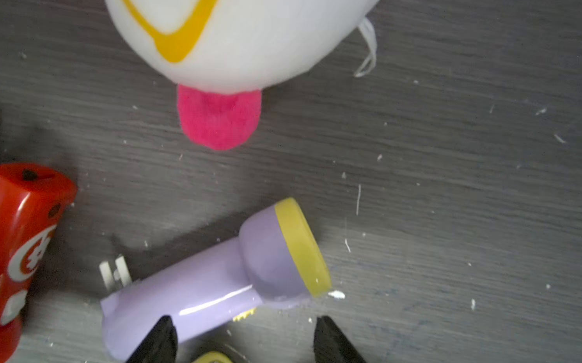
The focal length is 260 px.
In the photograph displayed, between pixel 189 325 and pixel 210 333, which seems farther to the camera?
pixel 210 333

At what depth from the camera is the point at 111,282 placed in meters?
0.15

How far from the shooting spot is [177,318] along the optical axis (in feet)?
0.40

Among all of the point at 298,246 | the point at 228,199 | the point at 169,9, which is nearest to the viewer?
the point at 169,9

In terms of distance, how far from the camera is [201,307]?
0.404ft

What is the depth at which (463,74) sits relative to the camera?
0.15 m

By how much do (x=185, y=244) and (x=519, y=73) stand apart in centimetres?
20.1

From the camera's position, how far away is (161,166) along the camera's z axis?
0.14 m

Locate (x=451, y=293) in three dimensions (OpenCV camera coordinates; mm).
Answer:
(92, 61, 171)

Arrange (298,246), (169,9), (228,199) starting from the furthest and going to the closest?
(228,199)
(298,246)
(169,9)

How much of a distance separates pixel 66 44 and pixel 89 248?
0.368ft

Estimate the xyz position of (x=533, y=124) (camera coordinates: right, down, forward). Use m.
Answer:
(0.125, -0.028, 0.160)

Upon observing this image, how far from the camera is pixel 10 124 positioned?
13.0 cm

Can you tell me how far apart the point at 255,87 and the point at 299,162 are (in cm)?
6.8

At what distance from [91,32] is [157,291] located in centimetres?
13.6

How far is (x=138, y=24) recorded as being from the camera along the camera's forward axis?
73mm

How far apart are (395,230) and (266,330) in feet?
0.32

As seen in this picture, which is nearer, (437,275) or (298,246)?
(298,246)

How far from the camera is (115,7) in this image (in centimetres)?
7.4

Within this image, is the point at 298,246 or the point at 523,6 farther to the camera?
the point at 523,6

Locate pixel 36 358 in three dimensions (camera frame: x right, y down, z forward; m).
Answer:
(-0.171, 0.112, 0.152)

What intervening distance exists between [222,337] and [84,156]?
134 mm

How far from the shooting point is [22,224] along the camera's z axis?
0.11 m
